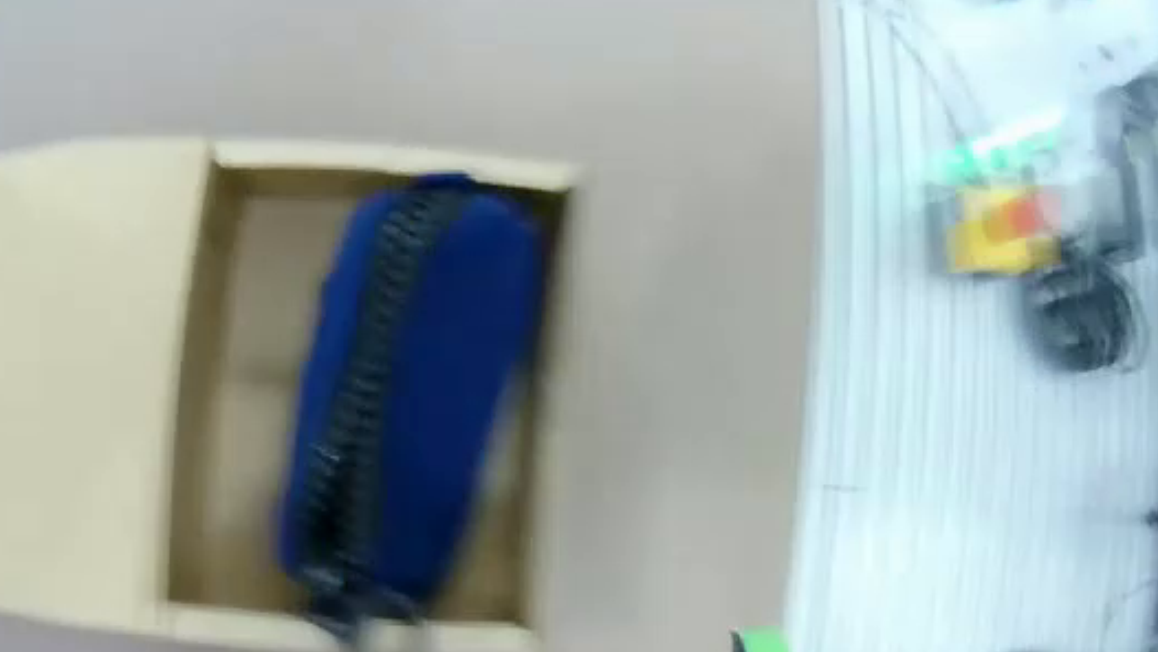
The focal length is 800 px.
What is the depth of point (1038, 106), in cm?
56.1
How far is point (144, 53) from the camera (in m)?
0.434
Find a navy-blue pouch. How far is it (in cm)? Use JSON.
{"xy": [432, 294], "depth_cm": 36.0}
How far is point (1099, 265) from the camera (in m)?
0.651
